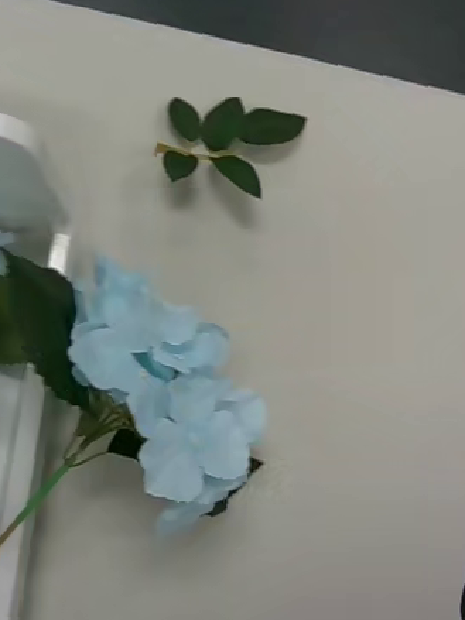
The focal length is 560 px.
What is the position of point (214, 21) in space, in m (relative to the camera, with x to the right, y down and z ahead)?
(-0.049, -0.774, 1.437)

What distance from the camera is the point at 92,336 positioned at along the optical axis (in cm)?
27.7

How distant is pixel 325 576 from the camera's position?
0.401 metres

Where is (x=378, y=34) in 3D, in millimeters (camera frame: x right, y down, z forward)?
(430, -815, 1592)

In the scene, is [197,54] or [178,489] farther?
[197,54]

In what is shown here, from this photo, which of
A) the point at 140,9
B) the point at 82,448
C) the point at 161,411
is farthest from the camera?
the point at 140,9

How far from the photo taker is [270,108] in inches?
19.02

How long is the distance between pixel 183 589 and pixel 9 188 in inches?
10.97

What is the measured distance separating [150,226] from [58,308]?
150 mm

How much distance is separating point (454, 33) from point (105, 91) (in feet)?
5.345

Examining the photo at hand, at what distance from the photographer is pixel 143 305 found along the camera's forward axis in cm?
30.1

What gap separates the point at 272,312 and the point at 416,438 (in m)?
0.153

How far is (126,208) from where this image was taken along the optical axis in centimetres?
42.1

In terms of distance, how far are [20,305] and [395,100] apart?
16.46 inches

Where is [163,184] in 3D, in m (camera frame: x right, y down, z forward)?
(-0.055, -0.100, 0.435)

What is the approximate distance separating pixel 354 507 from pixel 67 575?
20.5 cm

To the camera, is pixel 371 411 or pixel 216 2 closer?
pixel 371 411

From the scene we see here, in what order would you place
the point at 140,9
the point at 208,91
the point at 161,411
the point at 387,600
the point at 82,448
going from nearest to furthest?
the point at 161,411, the point at 82,448, the point at 387,600, the point at 208,91, the point at 140,9

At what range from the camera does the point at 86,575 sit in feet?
1.168

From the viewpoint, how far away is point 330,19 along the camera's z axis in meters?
1.552

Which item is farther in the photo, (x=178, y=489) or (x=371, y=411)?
(x=371, y=411)

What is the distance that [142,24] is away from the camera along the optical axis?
1.523ft

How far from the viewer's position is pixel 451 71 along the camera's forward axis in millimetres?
1638
